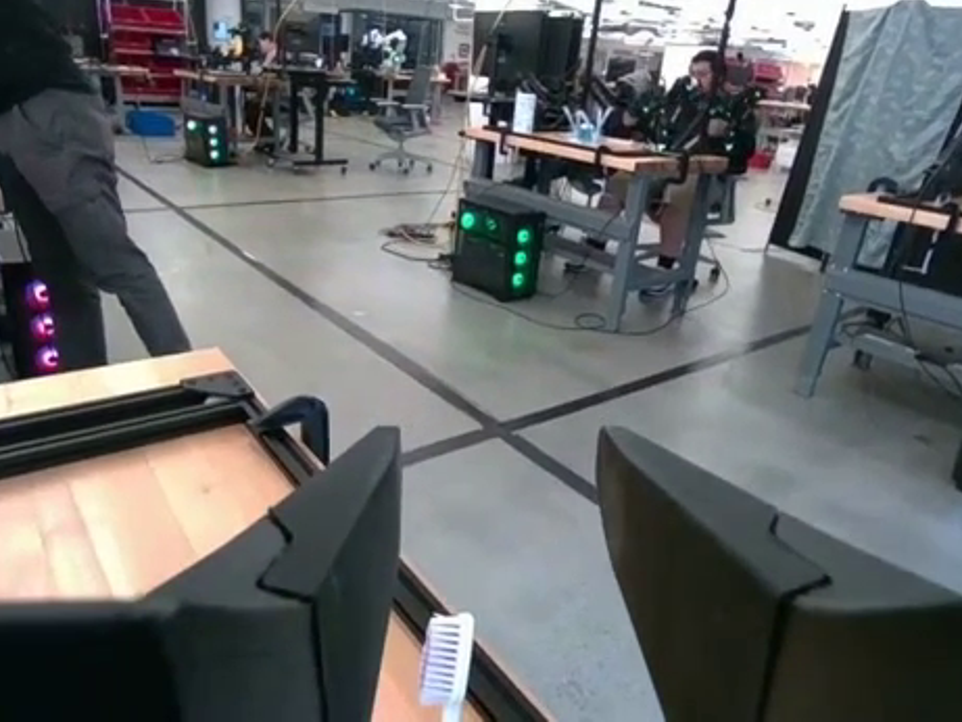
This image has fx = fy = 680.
In this picture, how far from the camera is the white toothbrush, in millimetres? Use a full sentence. The distance between the lens and the white toothbrush is 237 mm.
Sideways, where's the white toothbrush compared to the fingertips, in millimetres? Use a full sentence. For the fingers to line up with the white toothbrush, the hand should shift 9 mm to the left.
